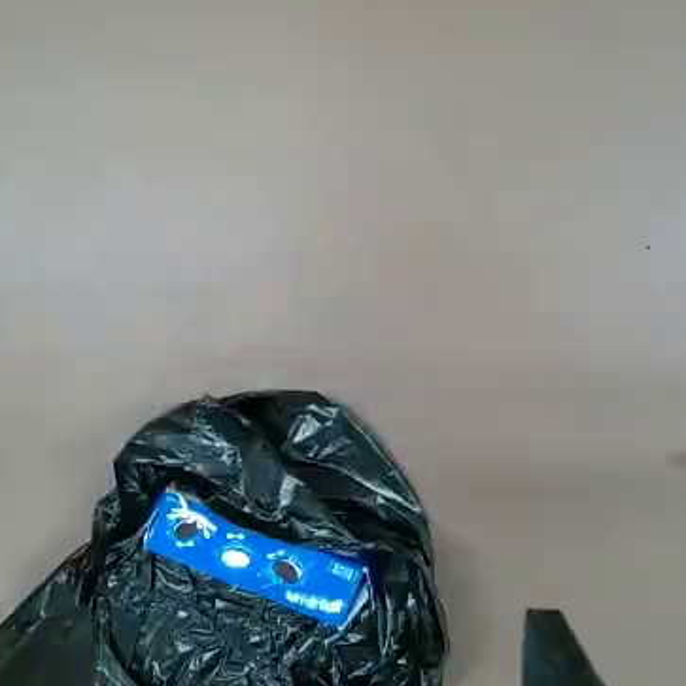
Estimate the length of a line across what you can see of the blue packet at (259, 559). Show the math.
True size ≈ 18.5 cm
Edge pixels: (150, 518), (366, 599)
Size in the image = sqrt((366 - 150)^2 + (599 - 518)^2) = 231 px
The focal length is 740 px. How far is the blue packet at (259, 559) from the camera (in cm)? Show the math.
Distance = focal length * true size / size in the image = 740 * 18.5 / 231 = 59.3 cm
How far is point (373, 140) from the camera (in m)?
0.612
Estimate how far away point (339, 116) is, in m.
0.610
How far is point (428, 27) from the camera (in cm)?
60.2
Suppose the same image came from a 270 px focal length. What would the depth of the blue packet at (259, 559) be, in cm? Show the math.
Distance = focal length * true size / size in the image = 270 * 18.5 / 231 = 21.6 cm
